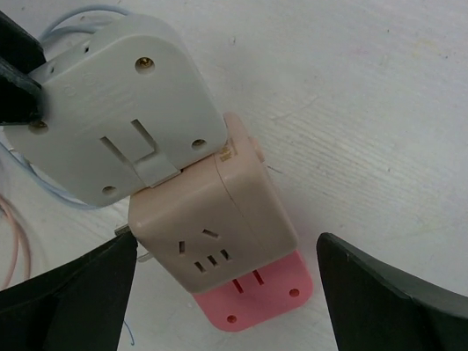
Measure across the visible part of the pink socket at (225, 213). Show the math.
True span ≈ 5.8 cm
Endpoints: (164, 267), (268, 176)
Span in the image = √((268 - 164)² + (267 - 176)²) = 138 px
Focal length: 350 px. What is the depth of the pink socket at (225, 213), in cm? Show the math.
Depth = focal length · true span / span in the image = 350 · 5.8 / 138 = 14.7 cm
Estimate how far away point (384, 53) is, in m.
0.197
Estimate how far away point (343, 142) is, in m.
0.204
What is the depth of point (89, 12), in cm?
22.2
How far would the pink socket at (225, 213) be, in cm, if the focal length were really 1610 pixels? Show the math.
Depth = focal length · true span / span in the image = 1610 · 5.8 / 138 = 67.7 cm
